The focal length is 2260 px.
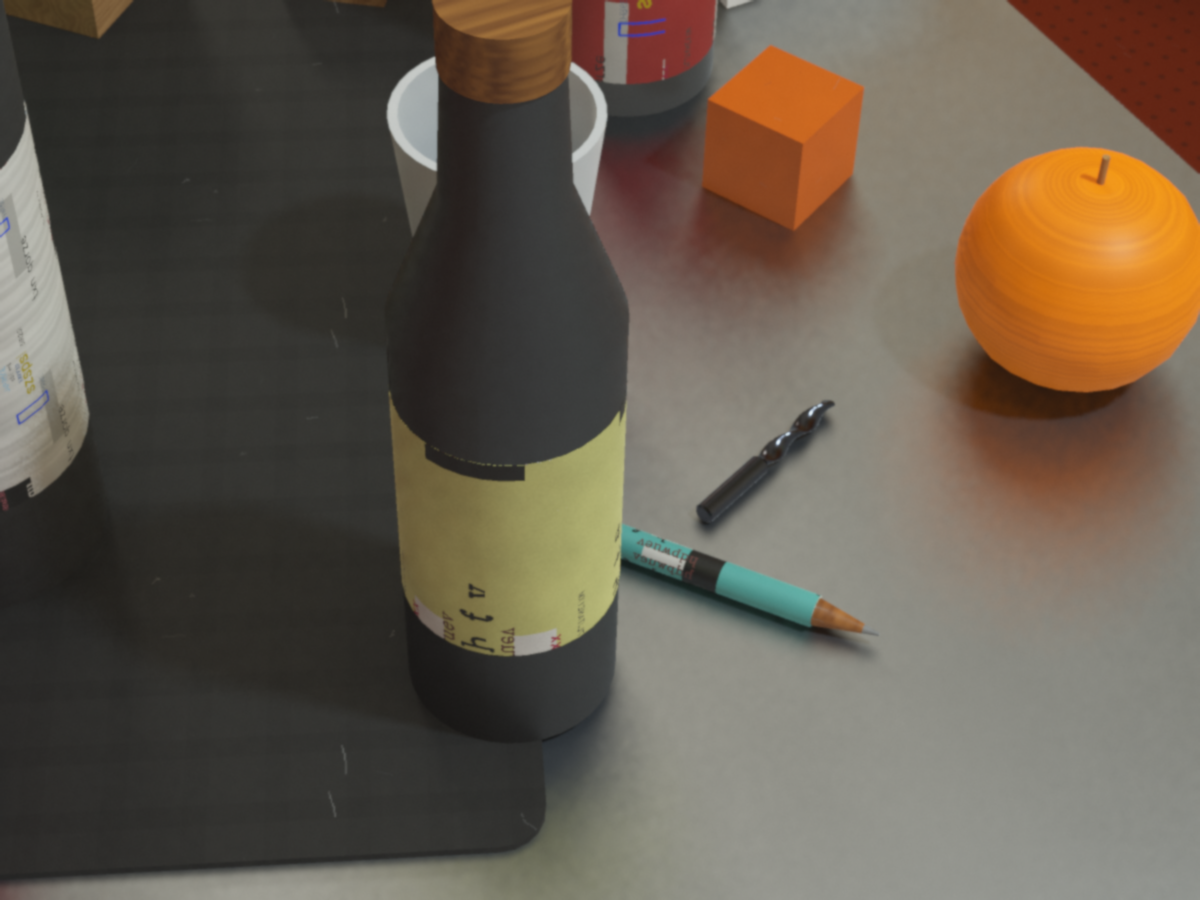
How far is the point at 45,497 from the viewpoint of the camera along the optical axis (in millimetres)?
644

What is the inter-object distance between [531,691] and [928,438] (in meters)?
0.176

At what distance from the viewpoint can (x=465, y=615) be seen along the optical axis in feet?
1.950

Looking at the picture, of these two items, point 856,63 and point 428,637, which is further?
point 856,63

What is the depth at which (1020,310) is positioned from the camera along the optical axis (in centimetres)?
69.5

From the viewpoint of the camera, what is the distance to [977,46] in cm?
86.1

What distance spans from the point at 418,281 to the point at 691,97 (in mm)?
328

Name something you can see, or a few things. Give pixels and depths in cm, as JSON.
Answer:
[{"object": "bottle", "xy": [508, 393], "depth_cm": 53.1}]

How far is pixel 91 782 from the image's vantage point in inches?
24.47

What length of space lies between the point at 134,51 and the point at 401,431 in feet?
1.120

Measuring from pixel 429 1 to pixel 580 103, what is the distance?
0.188 meters

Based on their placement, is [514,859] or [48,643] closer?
[514,859]

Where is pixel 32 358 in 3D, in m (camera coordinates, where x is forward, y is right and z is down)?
(0.610, -0.153, -0.025)

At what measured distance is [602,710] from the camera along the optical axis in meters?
0.645

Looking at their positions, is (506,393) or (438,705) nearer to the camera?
(506,393)

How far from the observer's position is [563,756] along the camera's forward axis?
63.4 cm

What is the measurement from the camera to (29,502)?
0.640 meters

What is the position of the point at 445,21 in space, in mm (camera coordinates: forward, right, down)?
(478, -33, -91)
